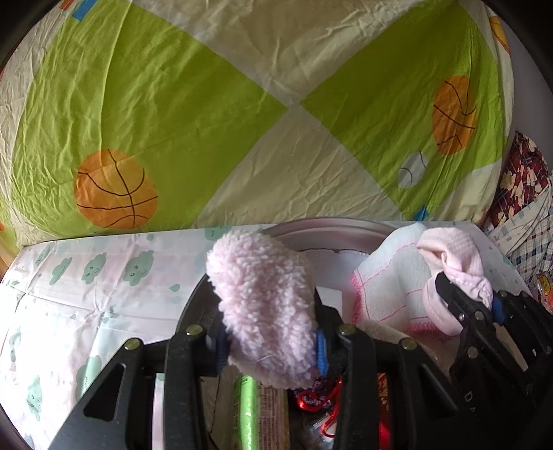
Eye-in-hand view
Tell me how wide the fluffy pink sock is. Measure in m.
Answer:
0.040 meters or so.
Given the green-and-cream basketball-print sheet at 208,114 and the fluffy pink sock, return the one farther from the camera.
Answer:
It would be the green-and-cream basketball-print sheet.
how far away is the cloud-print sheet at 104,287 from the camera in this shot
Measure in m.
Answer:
I'd say 0.216 meters.
